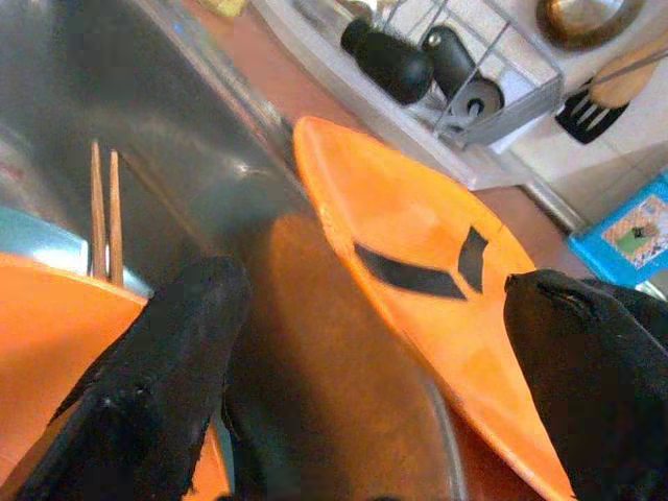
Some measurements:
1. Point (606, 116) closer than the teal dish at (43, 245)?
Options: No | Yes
No
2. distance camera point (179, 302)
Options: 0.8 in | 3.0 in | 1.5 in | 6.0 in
3.0 in
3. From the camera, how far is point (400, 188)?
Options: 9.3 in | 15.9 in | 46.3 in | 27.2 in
9.3 in
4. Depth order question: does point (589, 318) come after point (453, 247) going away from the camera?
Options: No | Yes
No
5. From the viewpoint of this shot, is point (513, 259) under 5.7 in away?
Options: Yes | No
No
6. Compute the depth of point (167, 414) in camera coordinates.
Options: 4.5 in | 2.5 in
2.5 in
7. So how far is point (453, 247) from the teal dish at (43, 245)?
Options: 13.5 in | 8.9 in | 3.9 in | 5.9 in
8.9 in
